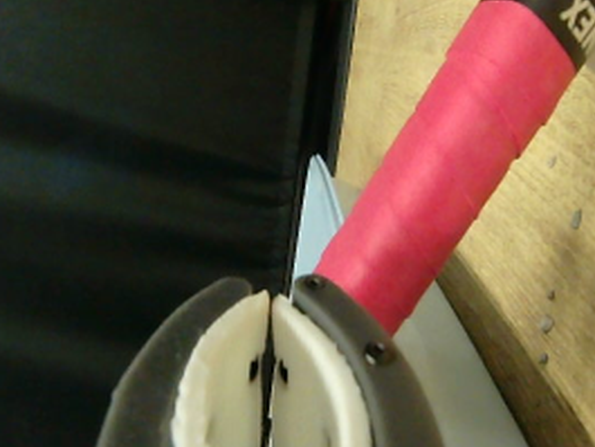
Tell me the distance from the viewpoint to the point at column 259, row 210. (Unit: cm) From where the picture was taken, the point at column 259, row 210 is about 67.8 cm away.
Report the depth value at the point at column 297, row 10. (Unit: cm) Measured from the camera, the point at column 297, row 10 is 64.7 cm away.
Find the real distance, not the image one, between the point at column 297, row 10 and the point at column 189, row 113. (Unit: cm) Between the point at column 297, row 10 and the point at column 189, row 113, the distance is 14.9 cm.
